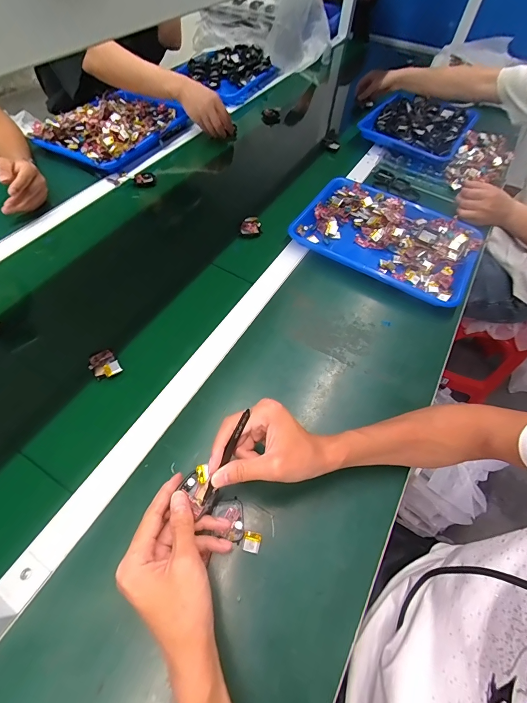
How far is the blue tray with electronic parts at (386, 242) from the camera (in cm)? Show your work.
Opposite edges: (304, 209), (472, 275)
Physical span parallel to the image plane ≈ 35.8 cm
Apparent span = √((472 − 304)² + (275 − 209)²) = 180 px
Focal length ≈ 340 px
Distance from the camera = focal length × physical span ÷ apparent span = 340 × 35.8 ÷ 180 = 67.6 cm
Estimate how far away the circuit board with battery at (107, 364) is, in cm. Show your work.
Opposite edges: (96, 353), (111, 377)
Physical span parallel to the image plane ≈ 4.1 cm
Apparent span = √((111 − 96)² + (377 − 353)²) = 28 px
Distance from the camera = focal length × physical span ÷ apparent span = 340 × 4.1 ÷ 28 = 49.8 cm
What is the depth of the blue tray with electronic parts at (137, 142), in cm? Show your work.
Opposite edges: (54, 154), (179, 104)
Physical span parallel to the image plane ≈ 33.0 cm
Apparent span = √((179 − 54)² + (154 − 104)²) = 135 px
Distance from the camera = focal length × physical span ÷ apparent span = 340 × 33.0 ÷ 135 = 83.1 cm
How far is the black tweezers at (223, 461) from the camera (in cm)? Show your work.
Opposite edges: (248, 409), (203, 505)
Physical span parallel to the image plane ≈ 10.7 cm
Apparent span = √((248 − 203)² + (505 − 409)²) = 106 px
Distance from the camera = focal length × physical span ÷ apparent span = 340 × 10.7 ÷ 106 = 34.3 cm
